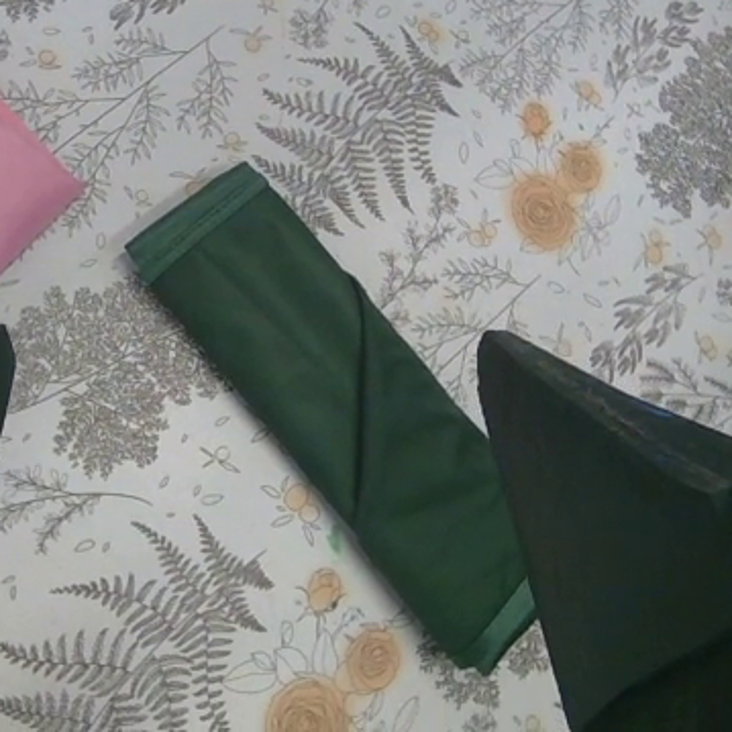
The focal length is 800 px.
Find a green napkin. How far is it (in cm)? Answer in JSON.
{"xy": [290, 329], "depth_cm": 37.4}
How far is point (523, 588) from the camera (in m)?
0.36
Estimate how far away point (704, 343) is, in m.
0.46
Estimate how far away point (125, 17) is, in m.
0.41
